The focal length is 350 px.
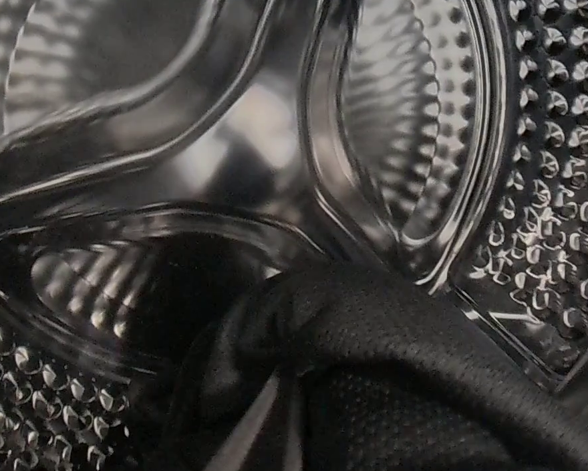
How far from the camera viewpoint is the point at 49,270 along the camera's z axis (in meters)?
0.258

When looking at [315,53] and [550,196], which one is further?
[550,196]

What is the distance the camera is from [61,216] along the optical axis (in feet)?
0.778

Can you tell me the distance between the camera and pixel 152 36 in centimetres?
19.3

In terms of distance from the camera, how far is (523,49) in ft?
0.758

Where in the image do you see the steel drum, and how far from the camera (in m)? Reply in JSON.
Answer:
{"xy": [120, 13], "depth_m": 0.186}

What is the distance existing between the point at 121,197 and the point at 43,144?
6.9 cm

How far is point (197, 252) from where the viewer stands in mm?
270

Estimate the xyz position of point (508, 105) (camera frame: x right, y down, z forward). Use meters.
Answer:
(0.199, -0.116, 0.271)

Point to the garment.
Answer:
(400, 454)

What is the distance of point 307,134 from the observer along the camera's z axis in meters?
0.232

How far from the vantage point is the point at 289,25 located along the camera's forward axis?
0.661ft

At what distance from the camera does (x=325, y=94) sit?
226mm

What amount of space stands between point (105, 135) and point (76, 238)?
9.1 cm

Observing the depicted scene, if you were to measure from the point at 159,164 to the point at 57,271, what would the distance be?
13.7 cm

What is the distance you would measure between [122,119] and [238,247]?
0.416 feet

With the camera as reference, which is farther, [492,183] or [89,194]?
[492,183]

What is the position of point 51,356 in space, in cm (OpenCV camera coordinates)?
(-21.3, 11.3, 27.1)

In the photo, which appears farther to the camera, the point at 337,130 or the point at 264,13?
the point at 337,130
